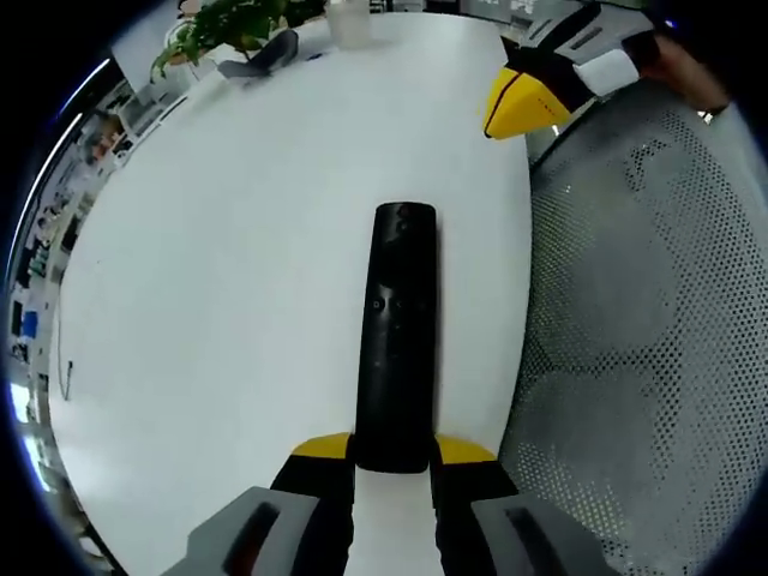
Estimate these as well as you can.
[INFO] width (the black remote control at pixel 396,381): 4 cm
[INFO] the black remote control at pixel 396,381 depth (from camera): 12 cm
